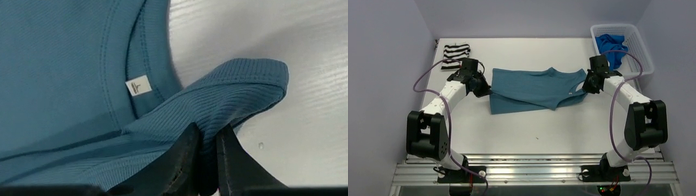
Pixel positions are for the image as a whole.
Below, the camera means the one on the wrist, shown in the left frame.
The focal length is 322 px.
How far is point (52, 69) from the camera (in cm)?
22.0
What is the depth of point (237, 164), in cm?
9.2
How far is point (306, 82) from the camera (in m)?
0.20
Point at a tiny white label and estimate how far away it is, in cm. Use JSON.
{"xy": [137, 86], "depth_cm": 21.3}
